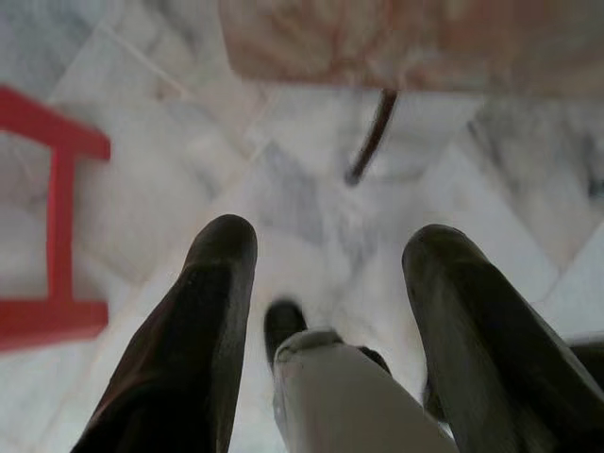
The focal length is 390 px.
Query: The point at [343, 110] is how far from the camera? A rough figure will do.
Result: About 68 centimeters.
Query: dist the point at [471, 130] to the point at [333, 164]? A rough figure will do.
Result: About 27 centimeters.
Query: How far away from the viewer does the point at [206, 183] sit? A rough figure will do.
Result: About 66 centimeters.
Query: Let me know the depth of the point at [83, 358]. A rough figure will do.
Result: About 62 centimeters.
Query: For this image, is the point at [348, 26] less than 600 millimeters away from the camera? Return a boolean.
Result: True
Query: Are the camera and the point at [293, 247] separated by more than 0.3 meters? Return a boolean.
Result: True
